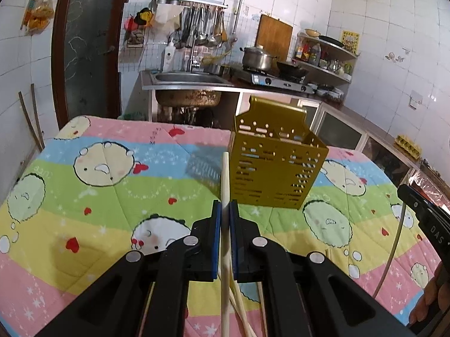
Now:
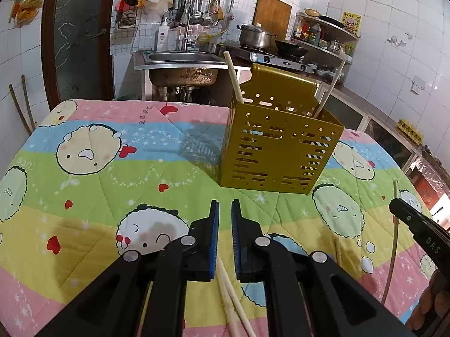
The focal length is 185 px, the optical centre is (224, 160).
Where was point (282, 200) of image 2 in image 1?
[275, 214]
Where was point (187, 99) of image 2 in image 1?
[191, 119]
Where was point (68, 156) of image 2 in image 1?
[85, 169]
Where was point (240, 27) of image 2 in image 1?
[242, 49]
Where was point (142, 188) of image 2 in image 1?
[153, 200]
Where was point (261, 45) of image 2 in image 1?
[263, 67]
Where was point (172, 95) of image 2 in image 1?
[177, 115]
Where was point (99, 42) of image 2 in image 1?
[108, 59]
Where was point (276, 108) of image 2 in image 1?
[270, 133]
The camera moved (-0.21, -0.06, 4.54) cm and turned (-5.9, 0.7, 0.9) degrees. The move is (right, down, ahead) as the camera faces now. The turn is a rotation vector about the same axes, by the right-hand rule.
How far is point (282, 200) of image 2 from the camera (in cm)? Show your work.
Same point in image 1: (275, 214)
Lens distortion: small
With the camera's turn undone = (275, 214) rotated by (5.9, -0.7, -0.9) degrees = (272, 193)
Parallax in x = 272 − 282 = -10 px
Pixels from centre = 272 − 224 = 48 px
Depth = (focal length × move right − pixels from centre × move ahead) ÷ parallax = (185 × (-0.21) − 48 × 4.54) ÷ (-10) = (-38.85 − 217.92) ÷ (-10) = -256.77 ÷ (-10) = 25.7 cm
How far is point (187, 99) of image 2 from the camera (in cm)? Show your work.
Same point in image 1: (191, 119)
Lens distortion: small
With the camera's turn undone = (191, 119) rotated by (5.9, -0.7, -0.9) degrees = (187, 99)
Parallax in x = 187 − 187 = 0 px, too small to triangulate
Depth ≈ 134.7 cm
